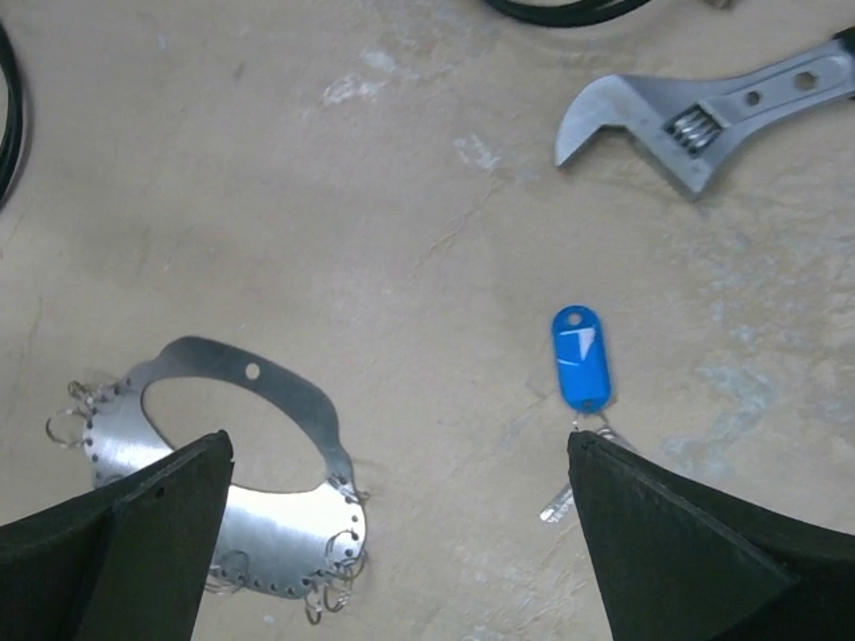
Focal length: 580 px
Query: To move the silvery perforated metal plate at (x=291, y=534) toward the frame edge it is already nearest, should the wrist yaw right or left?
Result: Right
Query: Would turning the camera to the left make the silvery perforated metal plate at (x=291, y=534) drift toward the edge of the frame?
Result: No
